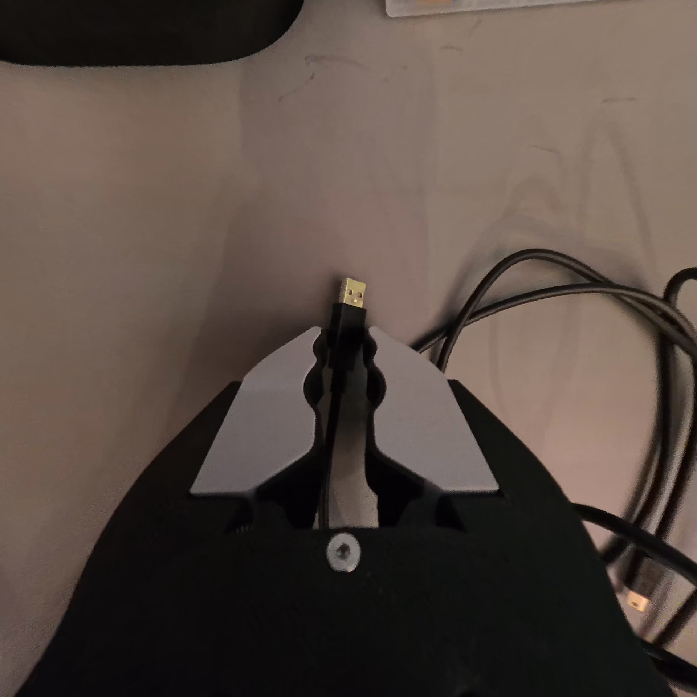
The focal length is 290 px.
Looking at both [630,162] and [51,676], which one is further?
[630,162]

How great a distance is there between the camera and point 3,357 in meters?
0.147

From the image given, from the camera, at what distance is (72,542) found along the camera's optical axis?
0.149 m

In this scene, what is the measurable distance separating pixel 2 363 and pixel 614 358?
0.309 meters

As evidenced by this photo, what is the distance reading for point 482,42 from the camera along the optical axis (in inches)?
5.70

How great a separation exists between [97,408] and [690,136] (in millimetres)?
327

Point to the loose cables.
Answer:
(566,292)

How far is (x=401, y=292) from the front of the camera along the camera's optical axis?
14.8 cm

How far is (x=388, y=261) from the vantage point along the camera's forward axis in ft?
0.483

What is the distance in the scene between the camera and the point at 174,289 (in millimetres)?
147

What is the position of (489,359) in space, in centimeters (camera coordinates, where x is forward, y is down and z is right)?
(14.8, 0.6, 7.1)

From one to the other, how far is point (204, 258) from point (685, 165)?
0.245 m

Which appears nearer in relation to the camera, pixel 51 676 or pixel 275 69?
pixel 51 676

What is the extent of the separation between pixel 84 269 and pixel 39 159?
5.9 cm

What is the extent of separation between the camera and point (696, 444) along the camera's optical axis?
0.142 metres

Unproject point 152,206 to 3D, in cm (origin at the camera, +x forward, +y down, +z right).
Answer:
(14.6, -7.1, -9.8)

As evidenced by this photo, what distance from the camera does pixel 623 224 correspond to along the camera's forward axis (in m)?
0.147
